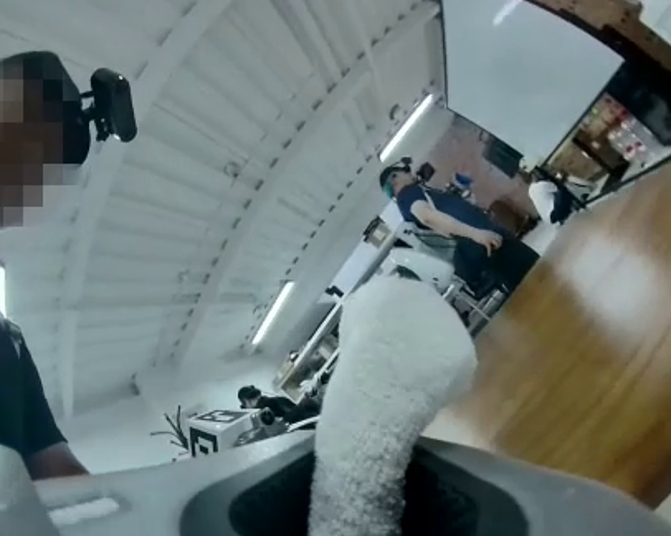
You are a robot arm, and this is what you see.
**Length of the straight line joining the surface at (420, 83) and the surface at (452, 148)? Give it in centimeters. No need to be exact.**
The distance of the surface at (420, 83) from the surface at (452, 148) is about 155 cm.

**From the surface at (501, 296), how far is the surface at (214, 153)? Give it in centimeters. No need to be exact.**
The vector from the surface at (501, 296) to the surface at (214, 153) has a length of 348 cm.

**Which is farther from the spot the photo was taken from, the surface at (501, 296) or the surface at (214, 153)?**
Looking at the surface at (501, 296) and the surface at (214, 153), the one further back is the surface at (501, 296).

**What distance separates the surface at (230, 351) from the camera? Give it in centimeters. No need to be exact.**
The camera sees the surface at (230, 351) at a depth of 400 cm.

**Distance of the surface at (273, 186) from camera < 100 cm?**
No.

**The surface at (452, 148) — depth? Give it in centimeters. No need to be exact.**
Looking through the camera, the surface at (452, 148) is about 460 cm away.

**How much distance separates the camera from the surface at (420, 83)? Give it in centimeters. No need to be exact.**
From where the picture was taken, the surface at (420, 83) is about 354 cm away.

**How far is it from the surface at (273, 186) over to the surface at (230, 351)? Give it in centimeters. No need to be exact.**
The straight-line distance between the surface at (273, 186) and the surface at (230, 351) is 288 cm.

